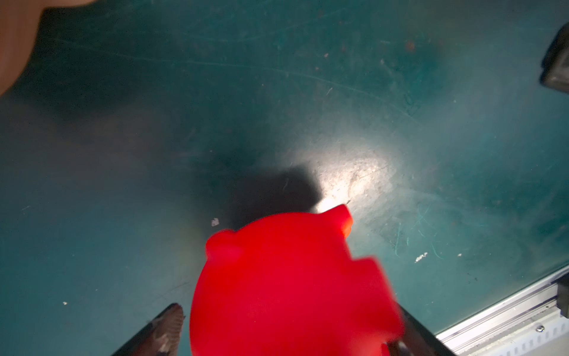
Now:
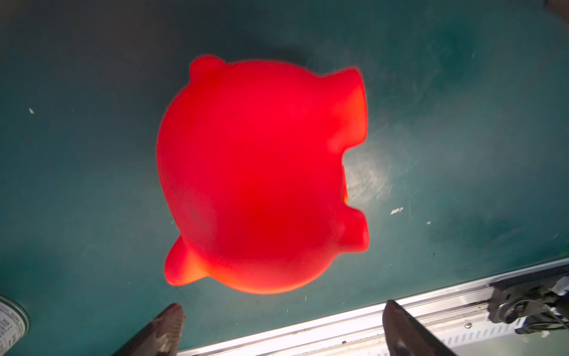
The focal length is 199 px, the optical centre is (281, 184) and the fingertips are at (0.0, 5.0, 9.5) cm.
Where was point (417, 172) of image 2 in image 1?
[430, 218]
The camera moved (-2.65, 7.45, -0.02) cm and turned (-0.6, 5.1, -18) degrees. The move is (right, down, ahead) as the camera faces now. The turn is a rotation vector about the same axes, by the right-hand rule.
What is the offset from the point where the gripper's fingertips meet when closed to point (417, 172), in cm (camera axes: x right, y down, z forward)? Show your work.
In image 1: (430, 218)
Lens distortion: small
With the camera's turn undone = (430, 218) rotated by (0.6, -5.1, 18) degrees = (388, 253)
Parallax in y = 253 - 172 = 81 px
Pixels from centre = 253 - 184 = 69 px
Depth = (focal length · move down - pixels from centre · move ahead) / parallax = (199 · 7.45 - 69 · (-0.02)) / 81 = (1482.55 - (-1.38)) / 81 = 1483.93 / 81 = 18.3 cm
Right of the camera = (x - centre x) · depth / focal length = (417 - 281) · 18.3 / 199 = 12.5 cm
Down from the camera = (y - centre y) · depth / focal length = (172 - 184) · 18.3 / 199 = -1.1 cm
From the fingertips = (right, down, depth) - fingertips = (12.5, -1.1, 18.3) - (0.0, 5.0, 9.5) = (12.5, -6.1, 8.8) cm
Between the fingers? no
